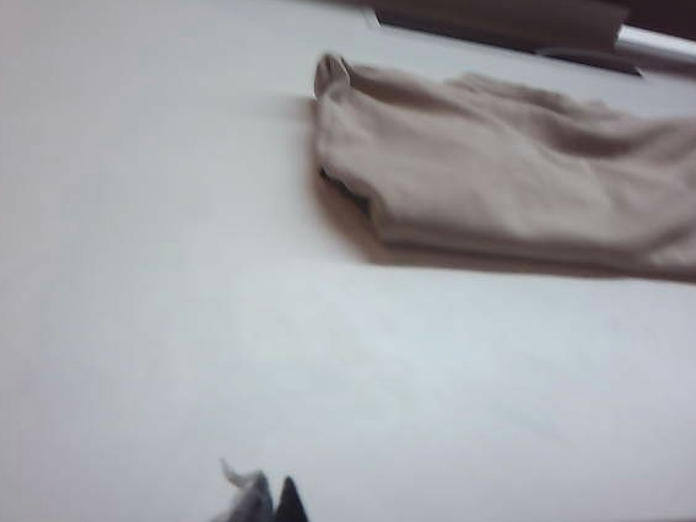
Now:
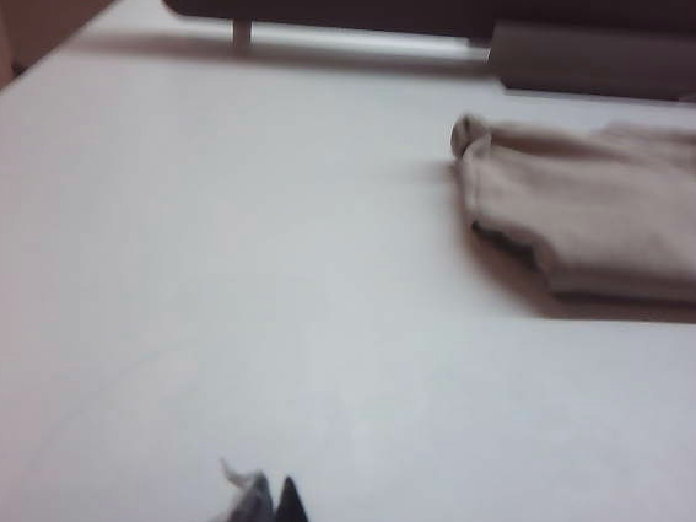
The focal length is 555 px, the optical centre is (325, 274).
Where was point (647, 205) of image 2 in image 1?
[475, 164]
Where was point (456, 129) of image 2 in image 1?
[319, 69]
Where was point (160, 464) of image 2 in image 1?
out of view
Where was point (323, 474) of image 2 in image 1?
[143, 416]
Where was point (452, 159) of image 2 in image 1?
[313, 97]
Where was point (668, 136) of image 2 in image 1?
[512, 93]
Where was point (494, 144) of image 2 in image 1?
[351, 87]
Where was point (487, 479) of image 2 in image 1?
[297, 415]
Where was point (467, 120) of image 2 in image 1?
[328, 62]
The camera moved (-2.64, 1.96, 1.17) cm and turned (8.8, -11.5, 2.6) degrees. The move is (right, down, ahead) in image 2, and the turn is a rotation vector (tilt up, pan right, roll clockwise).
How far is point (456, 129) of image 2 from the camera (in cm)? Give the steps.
Same point in image 1: (319, 69)
Lens distortion: small
Without the rotation = (319, 69) rotated by (-8.8, 11.5, -2.6) degrees = (422, 157)
Parallax in x = 422 - 456 = -34 px
Pixels from centre = 422 - 325 = 97 px
Depth = (focal length * move right - pixels from centre * move ahead) / parallax = (555 * (-2.64) - 97 * 1.17) / (-34) = (-1465.2 - 113.49) / (-34) = -1578.69 / (-34) = 46.4 cm
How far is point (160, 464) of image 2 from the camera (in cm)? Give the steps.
Same point in image 1: out of view, so can't triangulate
Depth ≈ 23.2 cm
